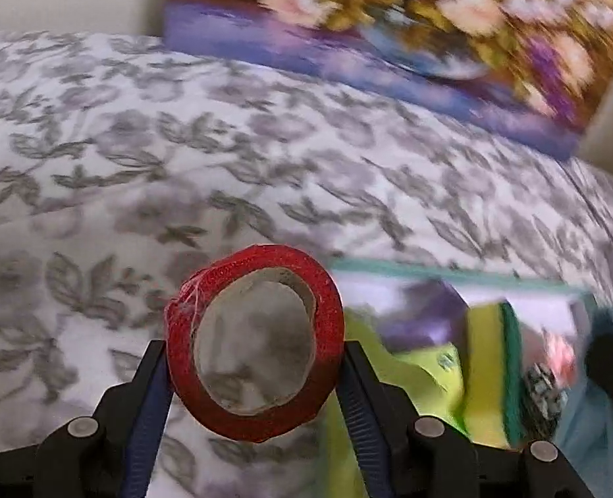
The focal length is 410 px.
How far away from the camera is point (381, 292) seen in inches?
12.42

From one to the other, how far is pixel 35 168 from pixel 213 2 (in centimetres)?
27.8

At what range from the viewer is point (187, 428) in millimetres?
230

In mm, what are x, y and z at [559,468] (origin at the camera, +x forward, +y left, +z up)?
(62, -54, -44)

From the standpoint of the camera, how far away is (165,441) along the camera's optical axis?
0.222 meters

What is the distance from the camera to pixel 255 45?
44.3 centimetres

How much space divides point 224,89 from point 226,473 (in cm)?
37.8

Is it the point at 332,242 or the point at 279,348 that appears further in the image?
the point at 332,242

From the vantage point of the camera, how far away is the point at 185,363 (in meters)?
0.105

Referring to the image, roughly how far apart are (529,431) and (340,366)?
0.742 feet

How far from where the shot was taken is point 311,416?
0.368 ft

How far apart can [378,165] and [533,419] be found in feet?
0.911

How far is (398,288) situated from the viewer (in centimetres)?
32.0

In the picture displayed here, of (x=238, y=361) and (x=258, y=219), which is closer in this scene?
(x=238, y=361)

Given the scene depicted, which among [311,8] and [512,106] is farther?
[512,106]

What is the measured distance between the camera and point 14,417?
198 millimetres

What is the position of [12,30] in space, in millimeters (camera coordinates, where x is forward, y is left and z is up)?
(428, 436, 341)
